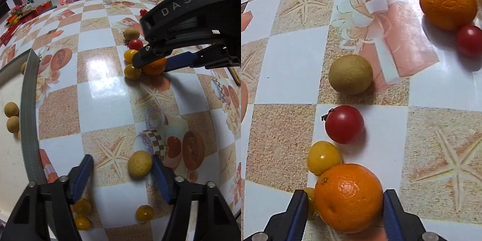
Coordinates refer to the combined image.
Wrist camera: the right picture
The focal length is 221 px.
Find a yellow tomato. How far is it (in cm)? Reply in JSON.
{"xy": [323, 157], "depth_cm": 12.8}
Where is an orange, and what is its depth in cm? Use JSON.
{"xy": [348, 198], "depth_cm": 10.5}
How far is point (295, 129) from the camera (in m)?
0.159
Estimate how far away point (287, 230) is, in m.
0.085
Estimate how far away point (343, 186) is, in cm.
10.7
